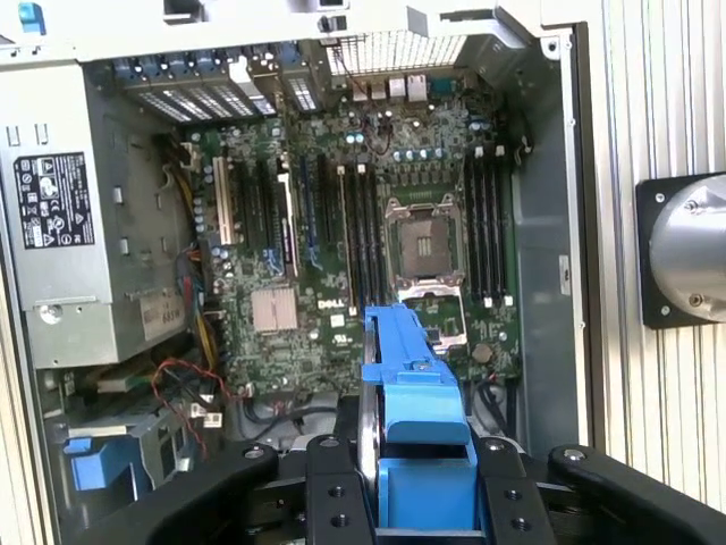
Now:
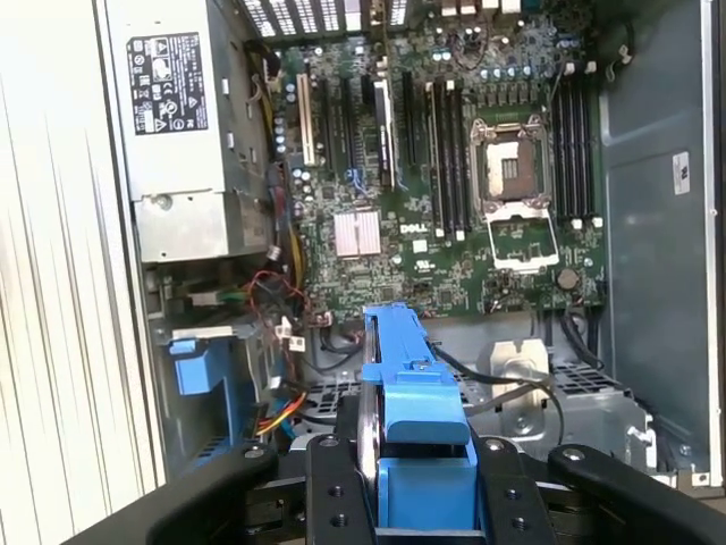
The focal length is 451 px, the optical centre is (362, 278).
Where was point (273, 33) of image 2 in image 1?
[189, 118]
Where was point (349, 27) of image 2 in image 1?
[264, 111]
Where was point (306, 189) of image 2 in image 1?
[226, 265]
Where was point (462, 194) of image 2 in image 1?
[377, 271]
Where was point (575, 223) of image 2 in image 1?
[486, 301]
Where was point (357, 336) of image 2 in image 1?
[277, 407]
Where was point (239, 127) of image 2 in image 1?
[142, 225]
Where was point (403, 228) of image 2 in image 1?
[320, 304]
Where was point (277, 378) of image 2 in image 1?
[186, 460]
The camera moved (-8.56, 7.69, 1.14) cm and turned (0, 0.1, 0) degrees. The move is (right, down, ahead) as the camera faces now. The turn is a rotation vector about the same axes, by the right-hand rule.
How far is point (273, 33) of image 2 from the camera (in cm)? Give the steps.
Match in image 1: (189, 118)
Lens distortion: small
Without the rotation = (189, 118) rotated by (0, -0.1, 0) degrees = (188, 118)
Parallax in x = 188 − 273 = -85 px
Pixels from centre = 188 − 362 = -174 px
Depth = (focal length × move right − pixels from centre × move ahead) / parallax = (451 × (-8.56) − (-174) × 1.14) / (-85) = (-3860.56 − (-198.36)) / (-85) = -3662.2 / (-85) = 43.1 cm
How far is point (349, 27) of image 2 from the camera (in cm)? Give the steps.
Match in image 1: (264, 111)
Lens distortion: small
Without the rotation = (264, 111) rotated by (0, -0.1, 0) degrees = (263, 111)
Parallax in x = 263 − 349 = -86 px
Pixels from centre = 263 − 362 = -99 px
Depth = (focal length × move right − pixels from centre × move ahead) / parallax = (451 × (-8.56) − (-99) × 1.14) / (-86) = (-3860.56 − (-112.86)) / (-86) = -3747.7 / (-86) = 43.6 cm
